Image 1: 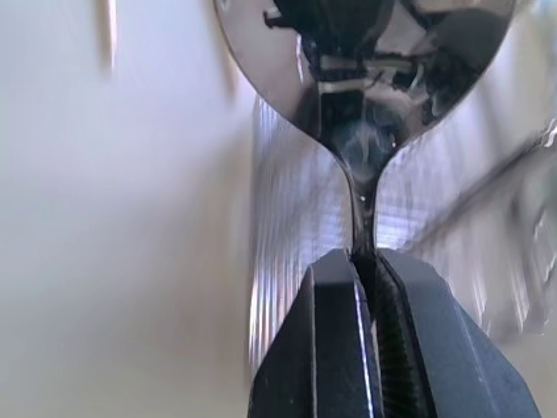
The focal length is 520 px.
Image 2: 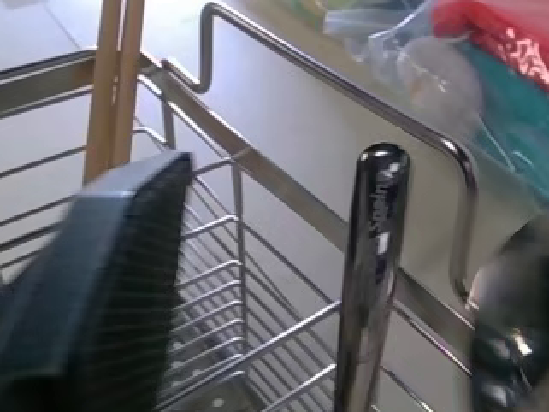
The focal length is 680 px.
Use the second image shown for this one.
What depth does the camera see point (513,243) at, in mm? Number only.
142
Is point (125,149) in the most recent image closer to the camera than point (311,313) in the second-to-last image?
Nope.
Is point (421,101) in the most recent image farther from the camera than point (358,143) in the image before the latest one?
Yep.
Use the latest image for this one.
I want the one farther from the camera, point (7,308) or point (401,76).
point (401,76)
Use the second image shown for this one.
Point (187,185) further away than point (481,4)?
Nope.
